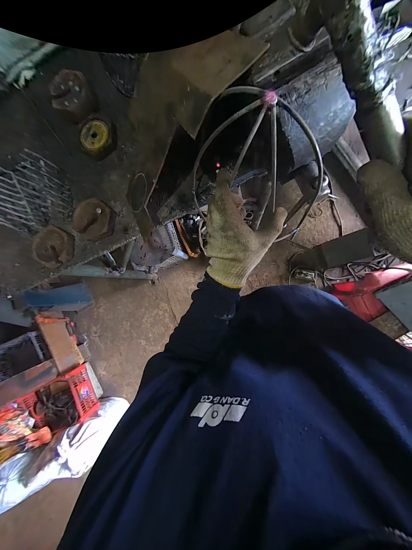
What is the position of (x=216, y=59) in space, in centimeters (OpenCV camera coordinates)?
(1.5, -30.3, 25.6)

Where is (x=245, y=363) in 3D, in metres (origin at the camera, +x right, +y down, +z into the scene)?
(0.048, 0.107, 0.222)

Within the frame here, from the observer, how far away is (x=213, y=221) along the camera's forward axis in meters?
0.28

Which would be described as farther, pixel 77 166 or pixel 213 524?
pixel 77 166

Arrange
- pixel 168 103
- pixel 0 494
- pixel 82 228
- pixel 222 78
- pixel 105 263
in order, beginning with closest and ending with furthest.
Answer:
1. pixel 222 78
2. pixel 168 103
3. pixel 82 228
4. pixel 105 263
5. pixel 0 494

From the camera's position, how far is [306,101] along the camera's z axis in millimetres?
205

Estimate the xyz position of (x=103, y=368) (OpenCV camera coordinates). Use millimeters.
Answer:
(-820, 751, 1461)

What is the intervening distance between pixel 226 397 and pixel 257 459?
0.175ft

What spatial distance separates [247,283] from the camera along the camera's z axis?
129.1 centimetres

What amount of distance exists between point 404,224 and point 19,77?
966 mm

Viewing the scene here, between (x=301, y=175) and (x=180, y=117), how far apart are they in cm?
21.4

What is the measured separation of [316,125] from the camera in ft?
0.72

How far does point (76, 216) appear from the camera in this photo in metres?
0.46

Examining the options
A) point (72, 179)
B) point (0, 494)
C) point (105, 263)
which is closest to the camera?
point (72, 179)

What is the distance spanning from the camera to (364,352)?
19.6 centimetres

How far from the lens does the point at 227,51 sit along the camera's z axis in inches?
9.78

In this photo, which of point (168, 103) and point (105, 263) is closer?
point (168, 103)

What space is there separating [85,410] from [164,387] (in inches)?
55.79

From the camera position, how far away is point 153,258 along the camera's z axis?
120.3 centimetres

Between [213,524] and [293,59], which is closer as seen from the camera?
[213,524]

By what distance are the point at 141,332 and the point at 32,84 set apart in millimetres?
1326

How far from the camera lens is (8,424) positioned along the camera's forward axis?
3.427 feet

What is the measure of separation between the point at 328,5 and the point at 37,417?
2062mm
